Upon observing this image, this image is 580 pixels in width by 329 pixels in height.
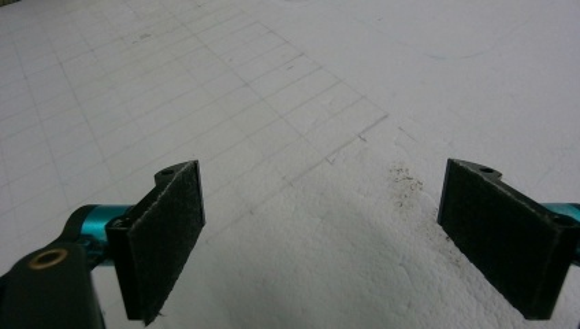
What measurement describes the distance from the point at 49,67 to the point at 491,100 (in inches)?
12.09

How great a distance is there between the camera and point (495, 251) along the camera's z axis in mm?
74

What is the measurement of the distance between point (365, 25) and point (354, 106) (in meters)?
0.09

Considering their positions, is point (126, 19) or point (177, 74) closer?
point (177, 74)

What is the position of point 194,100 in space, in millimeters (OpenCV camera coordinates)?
(-61, -40, 190)

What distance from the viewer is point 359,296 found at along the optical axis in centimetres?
11.7

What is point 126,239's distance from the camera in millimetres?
62

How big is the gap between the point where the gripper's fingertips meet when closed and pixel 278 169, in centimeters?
4.5

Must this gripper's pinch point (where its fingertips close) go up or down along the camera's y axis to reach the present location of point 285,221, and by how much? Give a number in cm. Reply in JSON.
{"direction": "down", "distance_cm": 2.0}

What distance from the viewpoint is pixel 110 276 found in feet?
0.42

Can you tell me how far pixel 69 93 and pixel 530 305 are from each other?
0.26 metres

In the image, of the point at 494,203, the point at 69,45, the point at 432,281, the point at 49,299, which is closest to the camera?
the point at 49,299

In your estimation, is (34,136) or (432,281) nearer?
(432,281)

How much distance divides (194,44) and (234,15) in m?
0.05

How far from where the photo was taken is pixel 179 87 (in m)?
0.20

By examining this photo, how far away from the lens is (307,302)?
11.7 cm

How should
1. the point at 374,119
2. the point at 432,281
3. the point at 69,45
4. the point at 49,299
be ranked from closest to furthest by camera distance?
the point at 49,299, the point at 432,281, the point at 374,119, the point at 69,45

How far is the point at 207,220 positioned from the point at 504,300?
4.99 inches

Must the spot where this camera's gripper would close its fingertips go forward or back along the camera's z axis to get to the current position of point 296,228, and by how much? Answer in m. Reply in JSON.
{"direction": "forward", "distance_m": 0.023}

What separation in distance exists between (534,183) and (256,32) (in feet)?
0.66

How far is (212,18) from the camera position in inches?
9.76

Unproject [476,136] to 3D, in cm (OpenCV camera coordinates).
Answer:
(10.0, -1.5, 15.8)

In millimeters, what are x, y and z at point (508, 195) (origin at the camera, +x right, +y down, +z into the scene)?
(52, 7, 70)

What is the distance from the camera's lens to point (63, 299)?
0.156ft

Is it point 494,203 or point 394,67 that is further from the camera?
point 394,67

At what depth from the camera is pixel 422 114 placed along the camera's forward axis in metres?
0.17

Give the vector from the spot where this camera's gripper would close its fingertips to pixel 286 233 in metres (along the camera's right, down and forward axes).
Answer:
(-0.010, 0.025, 0.022)
